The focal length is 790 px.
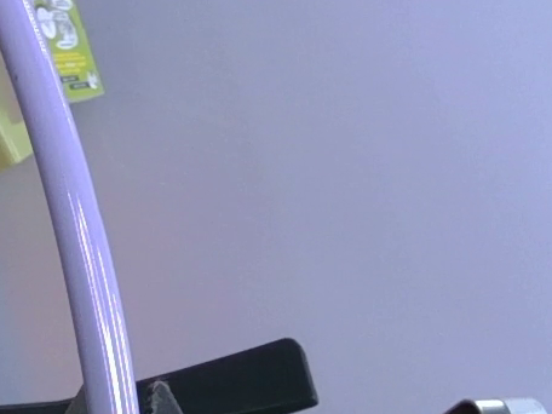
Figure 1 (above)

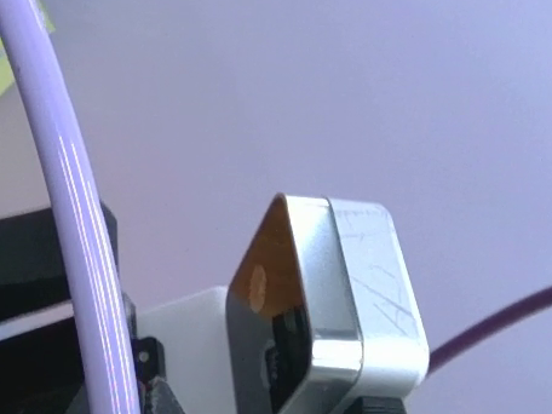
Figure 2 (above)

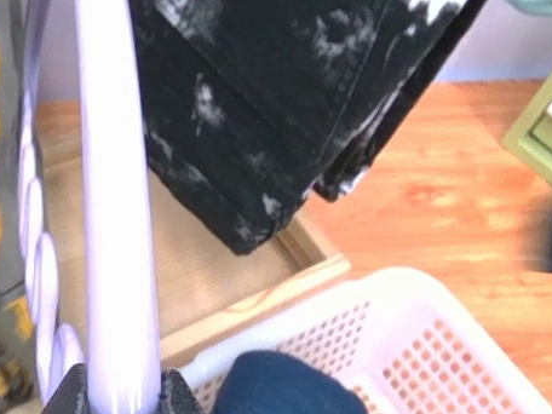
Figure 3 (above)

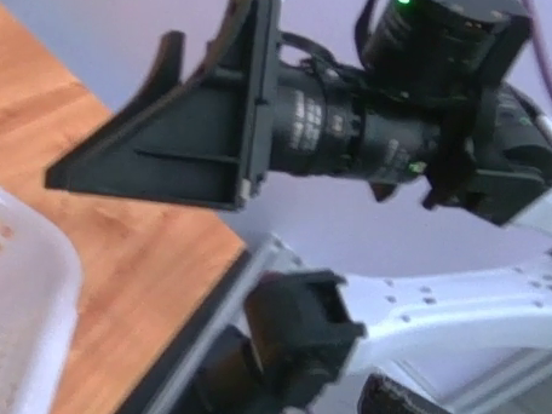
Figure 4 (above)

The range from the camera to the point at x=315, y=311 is 22.9 in.
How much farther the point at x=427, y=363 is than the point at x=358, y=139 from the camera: 19.3 in.
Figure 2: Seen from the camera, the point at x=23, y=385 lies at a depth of 6.4 in.
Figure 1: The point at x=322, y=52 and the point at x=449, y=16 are 5.5 in apart.
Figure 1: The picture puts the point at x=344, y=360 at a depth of 35.3 in.
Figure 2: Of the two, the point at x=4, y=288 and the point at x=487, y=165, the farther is the point at x=487, y=165.
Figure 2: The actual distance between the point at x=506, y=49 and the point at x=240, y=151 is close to 11.5 in.
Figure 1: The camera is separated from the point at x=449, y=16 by 36.7 in.
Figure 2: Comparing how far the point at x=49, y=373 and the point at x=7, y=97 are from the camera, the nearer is the point at x=49, y=373.
